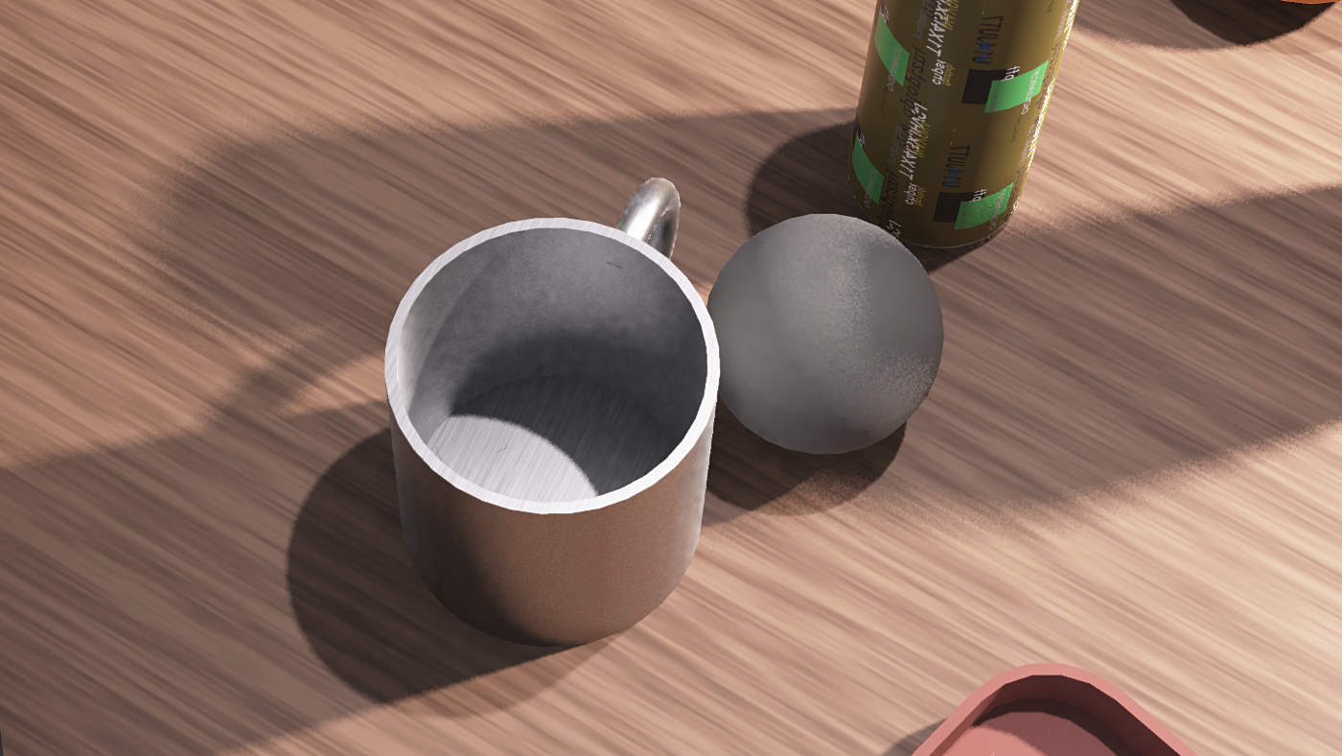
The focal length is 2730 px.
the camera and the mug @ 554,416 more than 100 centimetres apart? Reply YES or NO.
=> NO
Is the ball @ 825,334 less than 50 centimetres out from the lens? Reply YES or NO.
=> NO
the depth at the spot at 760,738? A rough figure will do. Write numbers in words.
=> seventy-four centimetres
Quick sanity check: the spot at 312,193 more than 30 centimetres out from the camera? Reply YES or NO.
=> YES
